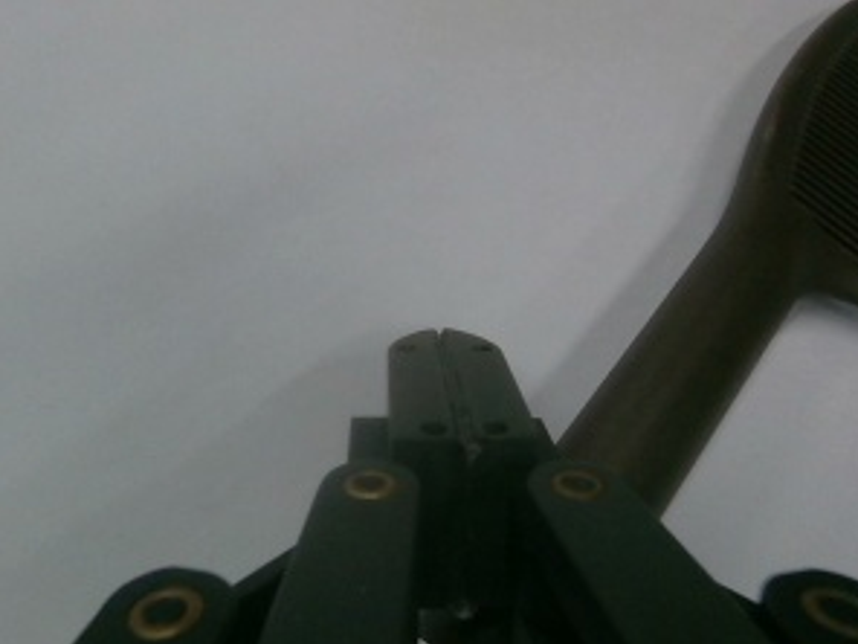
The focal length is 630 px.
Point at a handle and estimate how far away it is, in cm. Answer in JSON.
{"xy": [691, 358], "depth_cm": 11.9}
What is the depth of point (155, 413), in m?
0.12
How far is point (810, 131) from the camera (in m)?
0.13
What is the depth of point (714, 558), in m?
0.10
